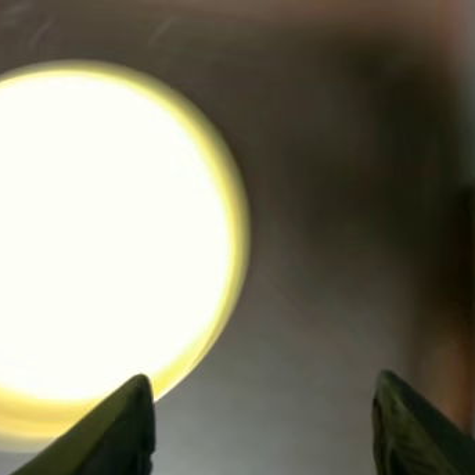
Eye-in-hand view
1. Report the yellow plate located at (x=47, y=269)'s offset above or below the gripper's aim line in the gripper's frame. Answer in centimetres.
down 4.0
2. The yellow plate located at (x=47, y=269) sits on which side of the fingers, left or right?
left
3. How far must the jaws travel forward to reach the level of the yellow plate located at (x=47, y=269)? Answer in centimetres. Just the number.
14.2
